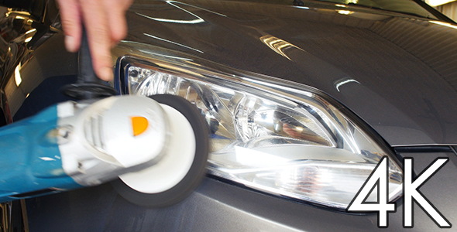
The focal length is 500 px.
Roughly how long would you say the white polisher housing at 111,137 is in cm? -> 14.8 centimeters
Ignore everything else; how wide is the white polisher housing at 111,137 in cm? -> 10.2 centimeters
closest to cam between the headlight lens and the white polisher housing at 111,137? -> The white polisher housing
